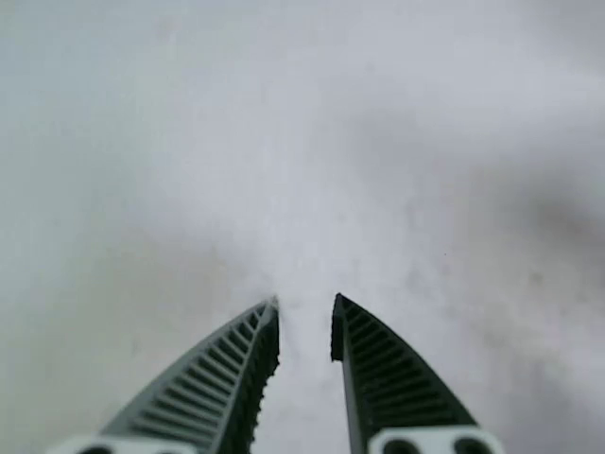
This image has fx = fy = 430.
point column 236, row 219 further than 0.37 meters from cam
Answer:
No.
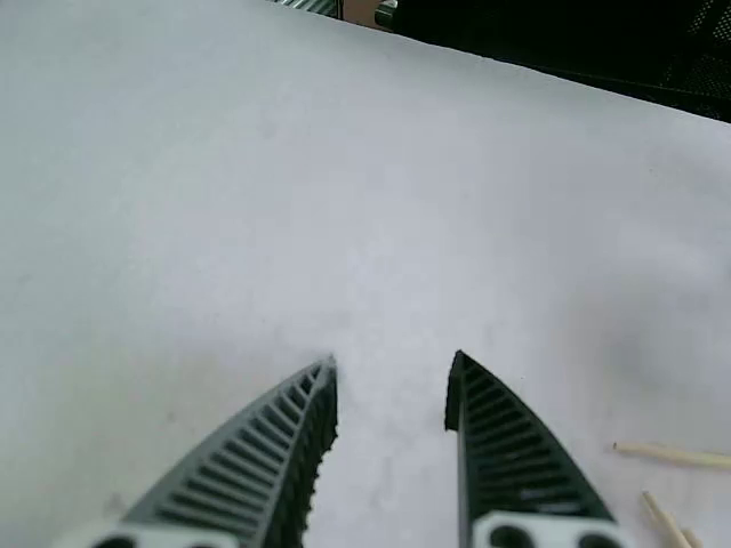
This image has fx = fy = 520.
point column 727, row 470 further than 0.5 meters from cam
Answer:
No.
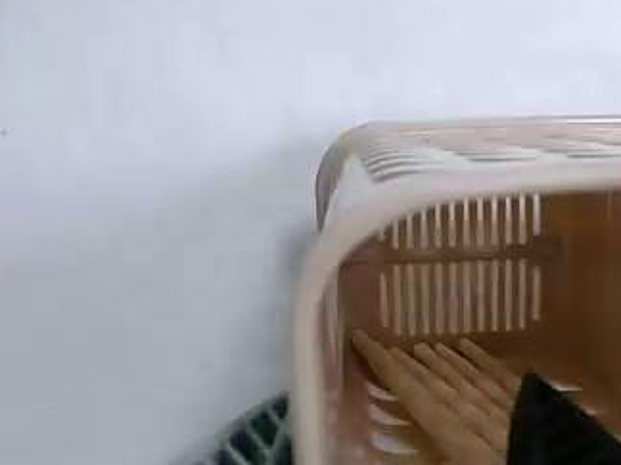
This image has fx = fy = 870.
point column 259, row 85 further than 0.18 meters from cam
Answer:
Yes.
